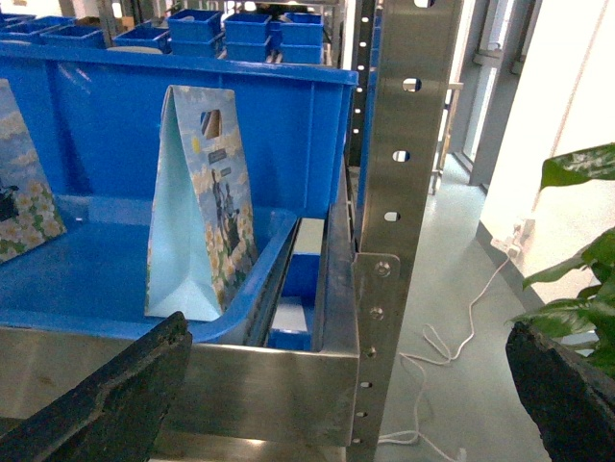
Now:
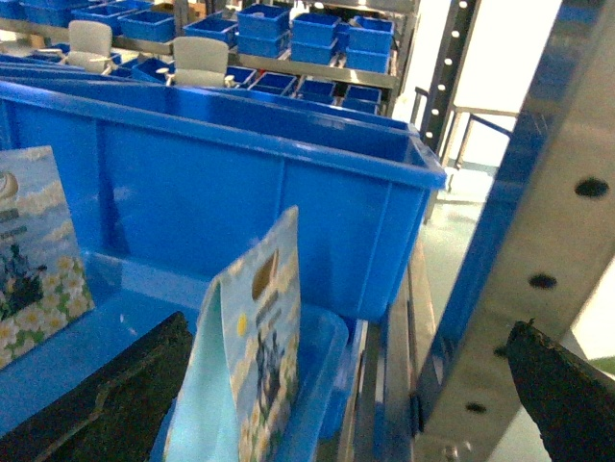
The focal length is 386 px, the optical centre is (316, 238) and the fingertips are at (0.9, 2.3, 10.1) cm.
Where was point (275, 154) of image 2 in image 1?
[212, 71]
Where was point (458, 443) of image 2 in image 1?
[387, 255]
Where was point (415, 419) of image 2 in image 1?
[353, 249]
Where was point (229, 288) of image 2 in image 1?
[181, 101]
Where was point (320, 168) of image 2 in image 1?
[254, 83]
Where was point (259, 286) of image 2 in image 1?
[207, 129]
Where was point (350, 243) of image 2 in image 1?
[288, 143]
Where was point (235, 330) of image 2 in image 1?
[191, 143]
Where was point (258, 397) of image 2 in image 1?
[220, 227]
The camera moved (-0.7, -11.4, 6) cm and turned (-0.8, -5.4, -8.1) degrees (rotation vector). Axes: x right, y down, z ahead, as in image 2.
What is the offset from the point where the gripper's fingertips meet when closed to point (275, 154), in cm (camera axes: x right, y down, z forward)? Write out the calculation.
Same point in image 1: (212, 71)
Lens distortion: small
Without the rotation = (212, 71) rotated by (0.8, 5.4, 8.1) degrees = (274, 57)
Parallax in y = 57 - 154 = -97 px
Pixels from centre = 57 - 238 = -181 px
Depth = (focal length * move down - pixels from centre * move ahead) / parallax = (386 * (-11.4) - (-181) * 6) / (-97) = (-4400.4 - (-1086)) / (-97) = -3314.4 / (-97) = 34.2 cm
Right of the camera = (x - centre x) * depth / focal length = (275 - 316) * 34.2 / 386 = -3.6 cm
Down from the camera = (y - centre y) * depth / focal length = (154 - 238) * 34.2 / 386 = -7.4 cm
From the fingertips = (right, down, depth) - fingertips = (-3.6, -7.4, 34.2) - (0.9, 2.3, 10.1) = (-4.5, -9.7, 24.1) cm
If I closed now, would that point be between the fingertips? no
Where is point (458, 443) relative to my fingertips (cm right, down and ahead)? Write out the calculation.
Same point in image 1: (387, 255)
Lens distortion: small
Without the rotation = (387, 255) rotated by (0.8, 5.4, 8.1) degrees = (422, 263)
Parallax in y = 263 - 443 = -180 px
Pixels from centre = 263 - 238 = 25 px
Depth = (focal length * move down - pixels from centre * move ahead) / parallax = (386 * (-11.4) - 25 * 6) / (-180) = (-4400.4 - 150) / (-180) = -4550.4 / (-180) = 25.3 cm
Right of the camera = (x - centre x) * depth / focal length = (458 - 316) * 25.3 / 386 = 9.3 cm
Down from the camera = (y - centre y) * depth / focal length = (443 - 238) * 25.3 / 386 = 13.4 cm
From the fingertips = (right, down, depth) - fingertips = (9.3, 13.4, 25.3) - (0.9, 2.3, 10.1) = (8.4, 11.1, 15.2) cm
If I closed now, would that point be between the fingertips? no
